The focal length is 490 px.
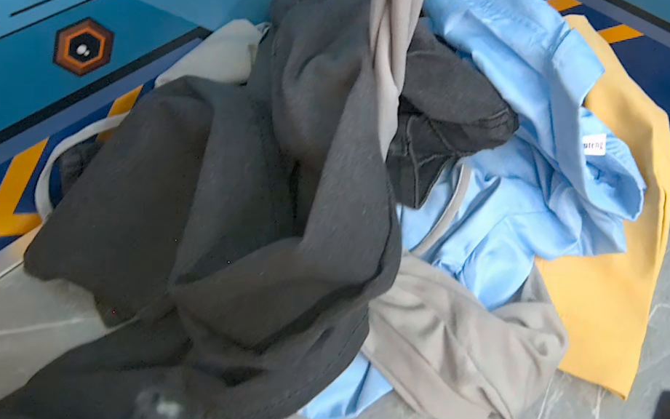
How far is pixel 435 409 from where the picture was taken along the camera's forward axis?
350 millimetres

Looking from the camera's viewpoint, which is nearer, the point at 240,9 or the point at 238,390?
the point at 238,390

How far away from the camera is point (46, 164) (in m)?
0.44

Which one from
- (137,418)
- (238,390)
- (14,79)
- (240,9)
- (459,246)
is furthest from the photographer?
(240,9)

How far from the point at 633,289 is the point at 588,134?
12.6 centimetres

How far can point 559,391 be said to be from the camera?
36.4 centimetres

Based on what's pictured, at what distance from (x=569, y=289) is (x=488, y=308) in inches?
3.07

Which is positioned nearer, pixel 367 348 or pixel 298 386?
pixel 298 386

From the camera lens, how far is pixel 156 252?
0.39 meters

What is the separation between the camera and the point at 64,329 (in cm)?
41.0

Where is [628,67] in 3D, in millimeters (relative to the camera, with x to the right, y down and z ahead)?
(373, -168, 553)

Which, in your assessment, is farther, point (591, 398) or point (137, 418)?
point (591, 398)

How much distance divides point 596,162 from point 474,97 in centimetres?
11.3

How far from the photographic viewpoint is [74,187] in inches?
16.58

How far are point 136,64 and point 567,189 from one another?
38.3 centimetres

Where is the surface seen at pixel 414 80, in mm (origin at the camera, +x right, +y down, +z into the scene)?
(59, -89, 345)

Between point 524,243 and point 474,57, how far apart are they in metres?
0.14

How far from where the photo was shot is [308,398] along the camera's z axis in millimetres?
348

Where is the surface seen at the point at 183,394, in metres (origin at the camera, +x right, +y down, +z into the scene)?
(-0.093, 0.109, 0.357)

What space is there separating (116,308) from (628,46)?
592 millimetres

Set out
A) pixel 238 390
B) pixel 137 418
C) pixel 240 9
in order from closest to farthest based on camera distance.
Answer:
pixel 137 418
pixel 238 390
pixel 240 9

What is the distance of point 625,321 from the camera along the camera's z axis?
0.36m

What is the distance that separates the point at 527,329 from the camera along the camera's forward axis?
0.34 meters
